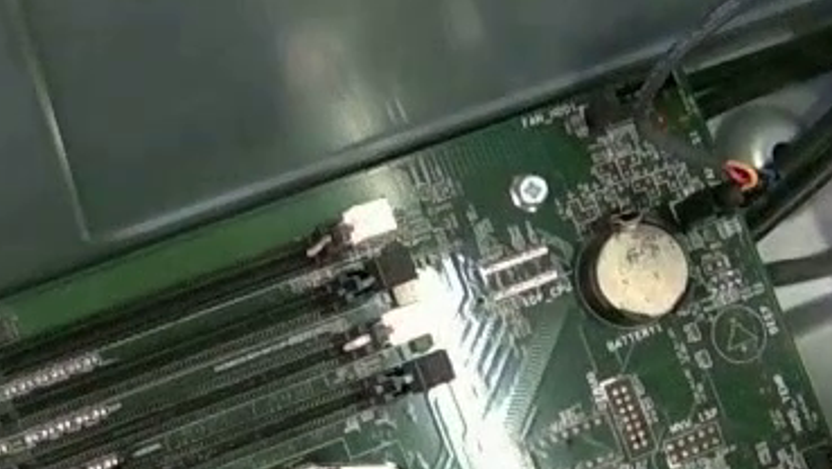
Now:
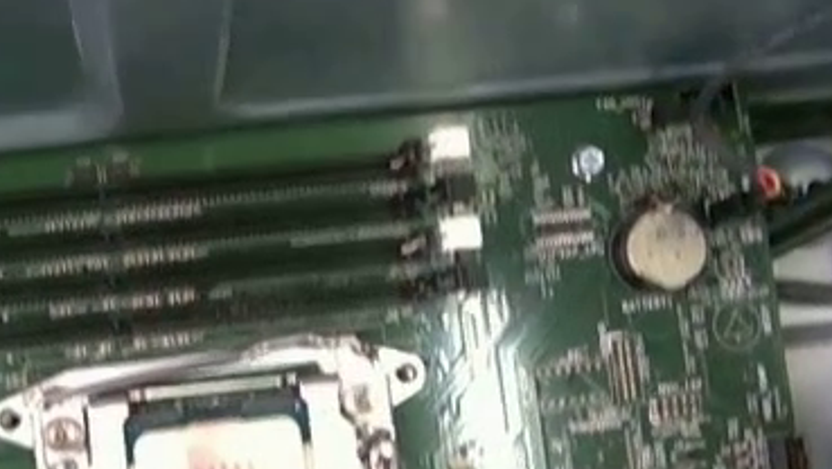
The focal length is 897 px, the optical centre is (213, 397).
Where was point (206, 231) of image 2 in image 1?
[112, 382]
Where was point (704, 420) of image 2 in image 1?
[729, 451]
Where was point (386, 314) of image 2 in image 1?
[344, 425]
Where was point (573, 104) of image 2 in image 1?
[497, 129]
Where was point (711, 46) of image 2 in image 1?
[640, 34]
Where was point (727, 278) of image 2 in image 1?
[714, 283]
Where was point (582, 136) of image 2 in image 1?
[516, 164]
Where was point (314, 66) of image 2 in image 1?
[190, 174]
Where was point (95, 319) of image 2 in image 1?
out of view
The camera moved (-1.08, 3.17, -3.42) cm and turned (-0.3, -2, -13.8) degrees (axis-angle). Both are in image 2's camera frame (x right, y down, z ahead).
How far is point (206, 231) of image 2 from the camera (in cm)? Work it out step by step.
Match in image 1: (112, 382)
Lens distortion: small
With the camera's turn undone = (112, 382) rotated by (0.3, 2, 13.8) degrees = (150, 358)
Parallax in y = 358 - 231 = 127 px
Pixels from centre = 358 - 397 = -39 px
Depth = (focal length × move down - pixels from centre × move ahead) / parallax = (897 × 3.17 - (-39) × (-3.42)) / 127 = (2843.49 - 133.38) / 127 = 2710.11 / 127 = 21.3 cm
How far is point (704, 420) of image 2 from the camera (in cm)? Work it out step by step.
Match in image 1: (729, 451)
Lens distortion: small
With the camera's turn undone = (729, 451) rotated by (0.3, 2, 13.8) degrees = (743, 575)
Parallax in y = 575 - 420 = 155 px
Pixels from centre = 575 - 397 = 178 px
Depth = (focal length × move down - pixels from centre × move ahead) / parallax = (897 × 3.17 - 178 × (-3.42)) / 155 = (2843.49 - (-608.76)) / 155 = 3452.25 / 155 = 22.3 cm
